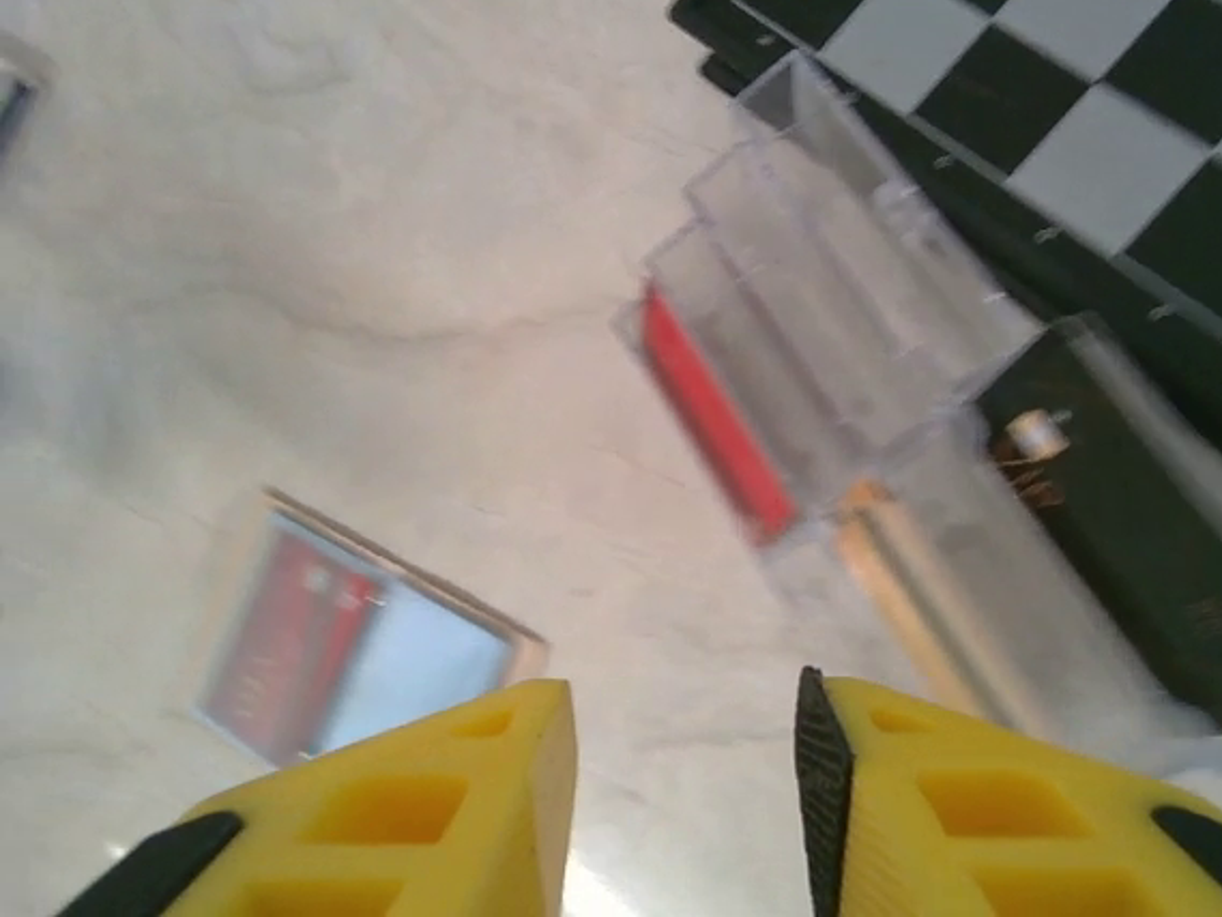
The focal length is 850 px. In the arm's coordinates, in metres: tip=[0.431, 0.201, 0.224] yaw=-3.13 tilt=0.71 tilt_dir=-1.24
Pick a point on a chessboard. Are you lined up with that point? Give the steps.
Chessboard: pixel (1119, 78)
Where the gripper would land if lowered vertically: (845, 625)
Error right in the picture: about 0.095 m
Error up in the picture: about 0.164 m
Picture right, in the arm's axes = (cos(yaw), sin(yaw)) = (cos(-3.13), sin(-3.13)) = (-1.000, -0.012)
Picture up, in the arm's axes = (-sin(yaw), cos(yaw)) = (0.012, -1.000)
Move = error right * picture right + error up * picture up = 0.095 * (-1.000, -0.012) + 0.164 * (0.012, -1.000) = (-0.093, -0.165) m
New position = tip + move = (0.431, 0.201) + (-0.093, -0.165) = (0.338, 0.036) m
Distance to move = sqrt((-0.093)^2 + (-0.165)^2) = 0.189 m
Lined up (within 0.02 m)? 0.189 >= 0.02, so no
